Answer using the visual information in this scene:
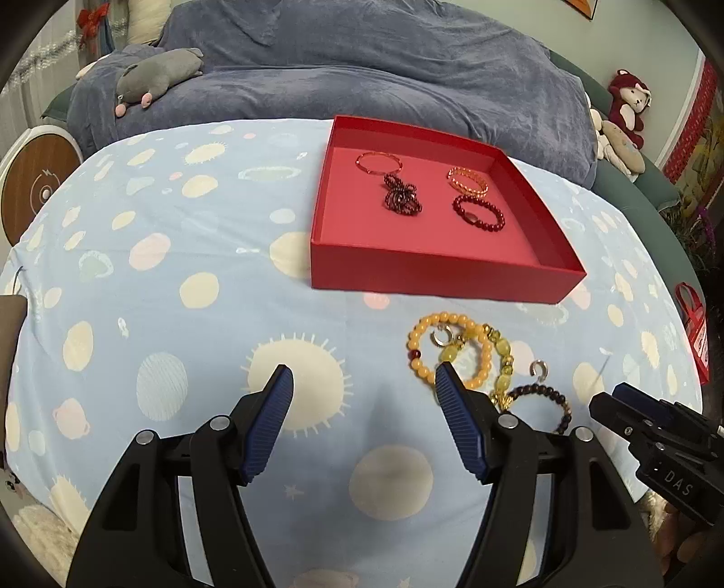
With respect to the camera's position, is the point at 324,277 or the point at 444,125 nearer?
the point at 324,277

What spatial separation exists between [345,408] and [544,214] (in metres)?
0.282

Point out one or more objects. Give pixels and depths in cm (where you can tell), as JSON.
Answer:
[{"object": "dark red bead strand", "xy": [400, 197]}, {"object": "gold chain bracelet", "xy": [468, 179]}, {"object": "grey plush toy", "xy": [159, 75]}, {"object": "thin gold bangle", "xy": [378, 161]}, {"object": "blue-covered sofa", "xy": [362, 59], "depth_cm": 85.2}, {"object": "red bead bracelet", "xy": [478, 213]}]

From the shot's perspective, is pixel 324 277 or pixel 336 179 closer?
pixel 324 277

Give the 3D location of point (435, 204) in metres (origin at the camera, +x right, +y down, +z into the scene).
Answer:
(0.081, -0.100, 0.293)

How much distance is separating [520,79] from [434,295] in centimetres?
137.5

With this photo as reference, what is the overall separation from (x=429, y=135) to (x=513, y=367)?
0.304m

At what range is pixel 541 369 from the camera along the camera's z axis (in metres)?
0.193

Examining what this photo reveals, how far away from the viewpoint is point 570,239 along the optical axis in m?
0.316

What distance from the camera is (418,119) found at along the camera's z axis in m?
0.741

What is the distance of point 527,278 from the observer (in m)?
0.199

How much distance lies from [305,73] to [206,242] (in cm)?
93.9

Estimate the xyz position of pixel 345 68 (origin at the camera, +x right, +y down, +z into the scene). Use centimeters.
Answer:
(-6.9, -88.1, 82.6)

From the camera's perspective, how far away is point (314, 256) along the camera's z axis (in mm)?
176

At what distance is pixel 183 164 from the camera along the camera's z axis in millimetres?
290

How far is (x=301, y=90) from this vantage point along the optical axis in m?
0.680

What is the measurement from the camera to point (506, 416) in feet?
0.248

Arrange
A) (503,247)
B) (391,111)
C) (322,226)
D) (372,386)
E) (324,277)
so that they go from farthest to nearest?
(391,111) → (503,247) → (322,226) → (324,277) → (372,386)
